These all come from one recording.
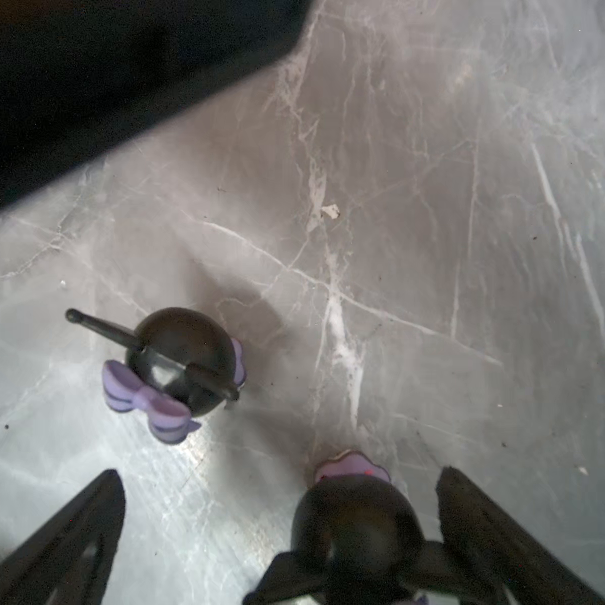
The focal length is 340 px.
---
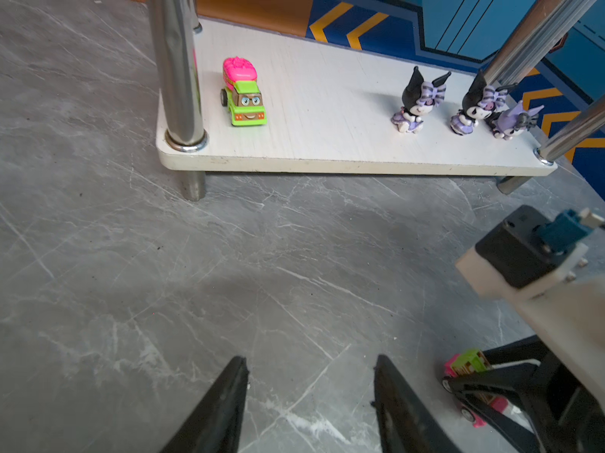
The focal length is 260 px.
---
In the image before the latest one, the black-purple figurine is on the left.
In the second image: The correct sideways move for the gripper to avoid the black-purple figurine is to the left.
